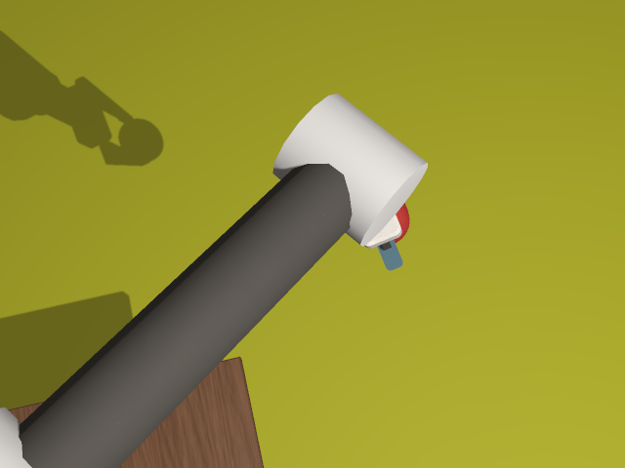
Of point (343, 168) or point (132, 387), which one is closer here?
point (132, 387)

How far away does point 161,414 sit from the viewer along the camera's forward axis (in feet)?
1.569

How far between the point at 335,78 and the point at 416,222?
1.554ft

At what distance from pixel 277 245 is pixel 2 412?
191 millimetres

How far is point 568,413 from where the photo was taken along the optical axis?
199.0 centimetres

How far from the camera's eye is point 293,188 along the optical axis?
54.2 centimetres

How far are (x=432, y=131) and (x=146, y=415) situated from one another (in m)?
1.829

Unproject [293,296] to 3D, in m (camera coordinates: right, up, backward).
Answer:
(-0.049, -0.163, -2.075)

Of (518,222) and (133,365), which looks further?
(518,222)

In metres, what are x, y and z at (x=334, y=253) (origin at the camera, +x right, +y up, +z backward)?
(0.058, -0.050, -2.108)

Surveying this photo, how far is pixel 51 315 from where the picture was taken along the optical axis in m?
2.064

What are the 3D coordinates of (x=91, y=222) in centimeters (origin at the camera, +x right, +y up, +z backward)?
(-58.8, 3.0, -213.3)

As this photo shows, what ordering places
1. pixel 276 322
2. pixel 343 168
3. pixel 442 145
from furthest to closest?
pixel 442 145 → pixel 276 322 → pixel 343 168

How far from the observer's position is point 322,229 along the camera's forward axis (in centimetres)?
53.8

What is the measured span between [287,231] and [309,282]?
5.143 feet

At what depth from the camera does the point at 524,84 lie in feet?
7.356

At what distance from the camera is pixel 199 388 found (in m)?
1.181

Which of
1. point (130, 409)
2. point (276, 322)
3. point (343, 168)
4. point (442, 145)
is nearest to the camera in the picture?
point (130, 409)

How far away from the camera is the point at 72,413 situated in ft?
1.479

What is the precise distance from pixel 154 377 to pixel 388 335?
161.1cm

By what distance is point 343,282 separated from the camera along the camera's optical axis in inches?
82.11

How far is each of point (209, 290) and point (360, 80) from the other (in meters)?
1.823

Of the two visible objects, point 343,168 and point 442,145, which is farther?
point 442,145
